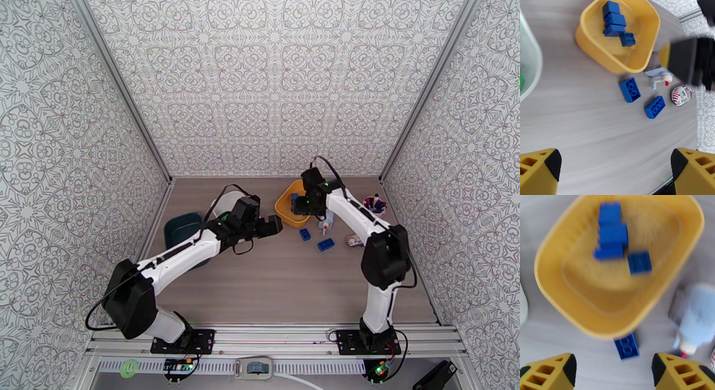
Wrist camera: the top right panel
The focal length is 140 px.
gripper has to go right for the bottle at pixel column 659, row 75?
Yep
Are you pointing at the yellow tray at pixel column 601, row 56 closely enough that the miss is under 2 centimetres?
Nope
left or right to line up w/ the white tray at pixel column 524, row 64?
left
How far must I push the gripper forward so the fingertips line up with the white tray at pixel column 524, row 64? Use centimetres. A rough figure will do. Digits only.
14
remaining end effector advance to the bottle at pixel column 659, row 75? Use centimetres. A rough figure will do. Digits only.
25
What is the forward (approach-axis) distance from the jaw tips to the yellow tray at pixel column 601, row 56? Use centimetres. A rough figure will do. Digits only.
18
